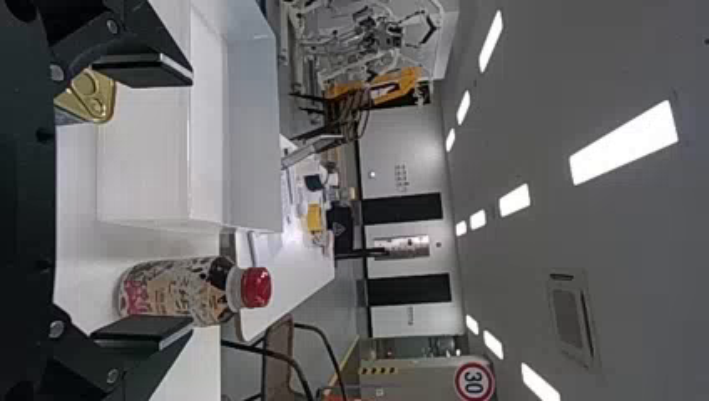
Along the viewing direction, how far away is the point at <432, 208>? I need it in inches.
Roughly 299.2 inches from the viewpoint.
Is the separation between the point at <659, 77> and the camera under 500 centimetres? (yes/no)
Yes
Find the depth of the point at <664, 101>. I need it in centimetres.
Depth: 211.2 centimetres.
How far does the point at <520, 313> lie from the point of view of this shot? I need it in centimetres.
Depth: 467.3 centimetres.
